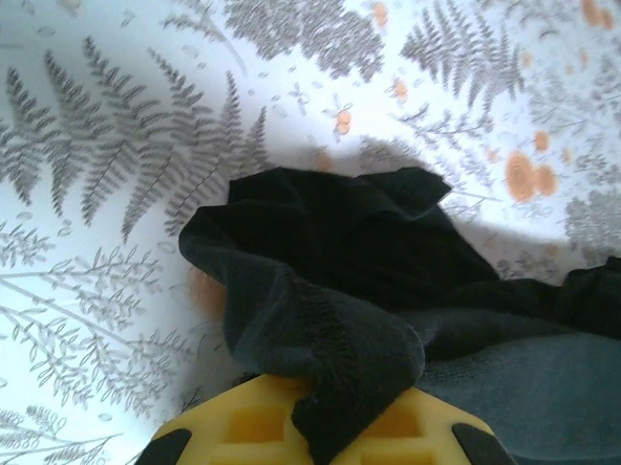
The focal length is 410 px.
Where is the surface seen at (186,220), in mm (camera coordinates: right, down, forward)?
(-66, -6, 217)

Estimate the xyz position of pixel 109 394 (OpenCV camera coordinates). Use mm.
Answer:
(-95, 77, 192)

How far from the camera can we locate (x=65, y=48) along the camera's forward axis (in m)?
0.195

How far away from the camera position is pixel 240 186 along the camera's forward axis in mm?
230

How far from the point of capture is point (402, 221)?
0.871 ft

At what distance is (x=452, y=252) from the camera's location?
11.64 inches

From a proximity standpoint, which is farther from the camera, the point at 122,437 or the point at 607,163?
the point at 607,163

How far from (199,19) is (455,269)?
233 millimetres

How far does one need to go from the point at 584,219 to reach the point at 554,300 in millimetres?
133

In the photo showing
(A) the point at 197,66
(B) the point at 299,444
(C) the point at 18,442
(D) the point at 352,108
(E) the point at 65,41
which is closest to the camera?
(B) the point at 299,444

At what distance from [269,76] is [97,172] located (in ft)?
0.377

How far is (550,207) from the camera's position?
393mm

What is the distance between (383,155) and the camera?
290 millimetres

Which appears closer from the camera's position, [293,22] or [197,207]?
[197,207]

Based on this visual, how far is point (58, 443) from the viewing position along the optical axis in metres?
0.180

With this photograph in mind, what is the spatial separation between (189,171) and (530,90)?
346mm

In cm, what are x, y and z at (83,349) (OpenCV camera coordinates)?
(-10.5, 5.4, 18.8)

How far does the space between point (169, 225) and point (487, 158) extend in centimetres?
27.1

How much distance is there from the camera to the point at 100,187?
198 mm

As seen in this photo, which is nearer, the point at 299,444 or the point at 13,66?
the point at 299,444

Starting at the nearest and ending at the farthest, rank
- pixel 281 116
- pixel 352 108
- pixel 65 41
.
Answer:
pixel 65 41 → pixel 281 116 → pixel 352 108

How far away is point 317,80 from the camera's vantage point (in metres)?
0.267

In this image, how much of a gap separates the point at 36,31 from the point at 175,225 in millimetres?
110
